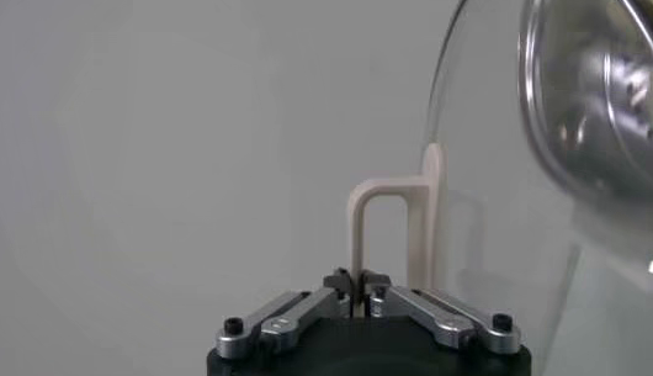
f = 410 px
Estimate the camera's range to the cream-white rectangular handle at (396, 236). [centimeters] Around 54.5 centimeters.
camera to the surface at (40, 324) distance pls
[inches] Around 22.5 inches.
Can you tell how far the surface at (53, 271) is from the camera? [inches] Around 21.8 inches.
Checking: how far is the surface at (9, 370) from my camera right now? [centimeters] Around 59.1 centimeters.
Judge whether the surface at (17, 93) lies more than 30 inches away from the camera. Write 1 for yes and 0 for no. 0
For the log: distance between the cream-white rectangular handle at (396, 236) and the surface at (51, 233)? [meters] Around 0.461 meters.
